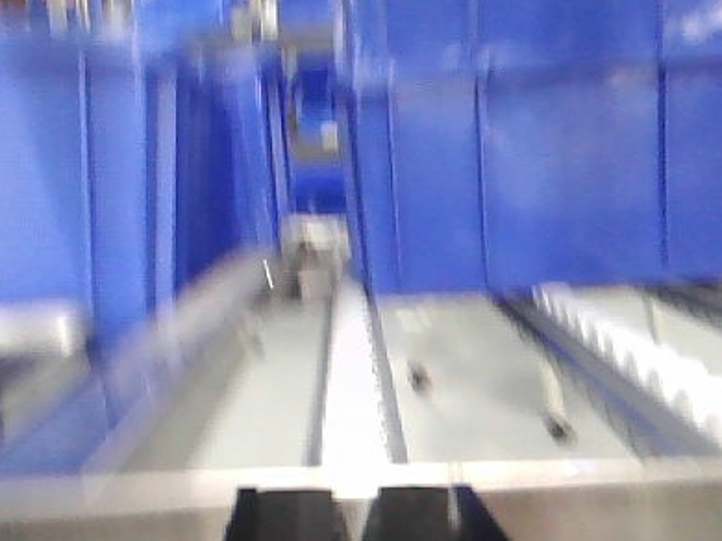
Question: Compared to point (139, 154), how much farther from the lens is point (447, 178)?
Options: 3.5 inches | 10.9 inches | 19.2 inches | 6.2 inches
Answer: 6.2 inches

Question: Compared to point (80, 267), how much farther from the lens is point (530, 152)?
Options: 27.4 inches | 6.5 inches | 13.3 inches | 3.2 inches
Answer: 6.5 inches

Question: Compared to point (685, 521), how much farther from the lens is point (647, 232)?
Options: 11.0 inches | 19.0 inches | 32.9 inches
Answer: 19.0 inches

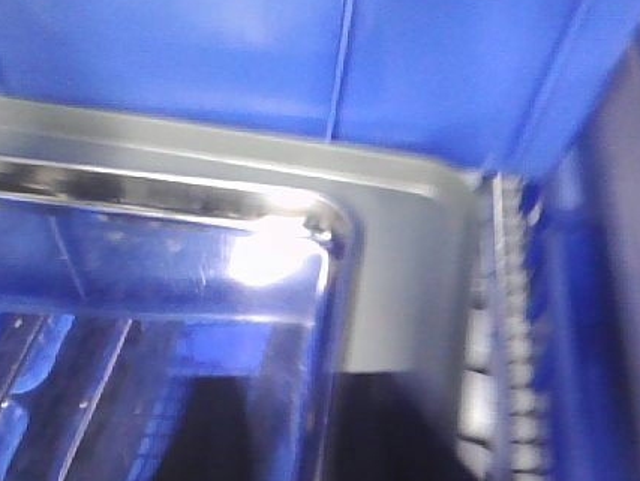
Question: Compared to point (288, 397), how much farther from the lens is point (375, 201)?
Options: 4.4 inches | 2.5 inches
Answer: 2.5 inches

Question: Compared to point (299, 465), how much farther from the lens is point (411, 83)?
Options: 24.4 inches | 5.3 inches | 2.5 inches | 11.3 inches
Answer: 2.5 inches

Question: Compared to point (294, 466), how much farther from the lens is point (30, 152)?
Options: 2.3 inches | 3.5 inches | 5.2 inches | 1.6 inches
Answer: 3.5 inches

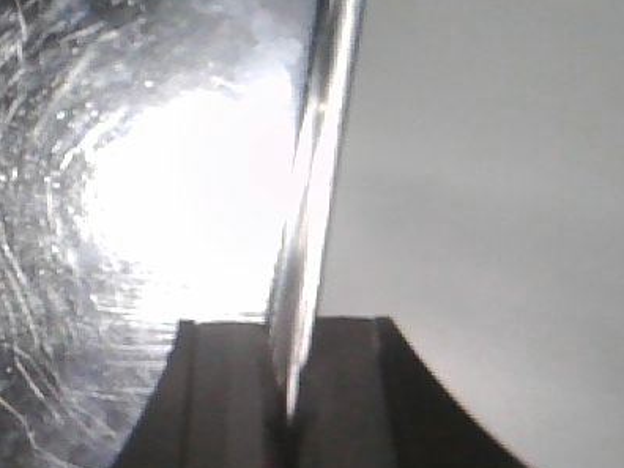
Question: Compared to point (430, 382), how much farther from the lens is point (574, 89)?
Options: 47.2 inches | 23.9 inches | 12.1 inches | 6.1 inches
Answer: 47.2 inches

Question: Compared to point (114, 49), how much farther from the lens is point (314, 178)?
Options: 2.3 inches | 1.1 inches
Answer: 1.1 inches

